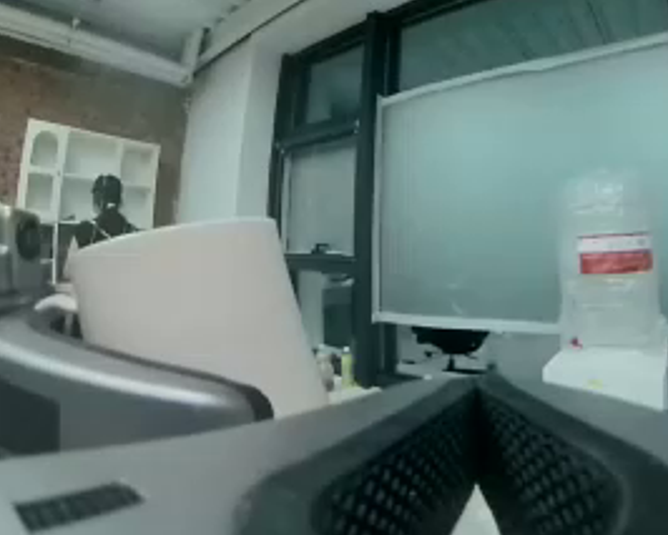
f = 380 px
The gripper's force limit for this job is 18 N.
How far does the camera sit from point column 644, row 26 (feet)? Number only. 3.3
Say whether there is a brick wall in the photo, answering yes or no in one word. Yes
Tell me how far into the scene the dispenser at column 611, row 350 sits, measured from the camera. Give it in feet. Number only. 2.6
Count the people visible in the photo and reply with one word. One
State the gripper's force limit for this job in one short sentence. The gripper's force limit is 18 N.
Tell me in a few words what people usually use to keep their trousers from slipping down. A belt or suspenders
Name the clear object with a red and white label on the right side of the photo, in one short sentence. It is a large plastic water bottle.
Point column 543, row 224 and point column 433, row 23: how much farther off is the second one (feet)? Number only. 1.4
